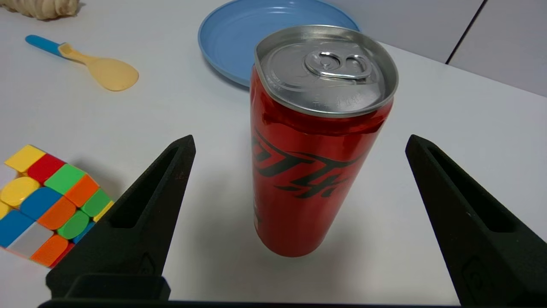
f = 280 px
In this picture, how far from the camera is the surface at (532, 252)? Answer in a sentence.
The depth of the surface at (532, 252) is 2.6 inches.

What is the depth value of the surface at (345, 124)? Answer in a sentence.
The z-distance from the camera to the surface at (345, 124) is 3.8 inches.

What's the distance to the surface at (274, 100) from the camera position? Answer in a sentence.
The image puts the surface at (274, 100) at a depth of 3.8 inches.

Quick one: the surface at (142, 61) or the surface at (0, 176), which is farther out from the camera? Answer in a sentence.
In terms of distance to the camera, between the surface at (0, 176) and the surface at (142, 61) the larger belongs to the surface at (142, 61).

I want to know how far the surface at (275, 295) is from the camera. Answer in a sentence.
Seen from the camera, the surface at (275, 295) lies at a depth of 7.6 inches.

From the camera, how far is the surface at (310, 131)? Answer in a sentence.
The surface at (310, 131) sits 3.8 inches from the camera.

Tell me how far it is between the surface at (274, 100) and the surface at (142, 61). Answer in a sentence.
The surface at (274, 100) and the surface at (142, 61) sit about 12.8 inches from each other.

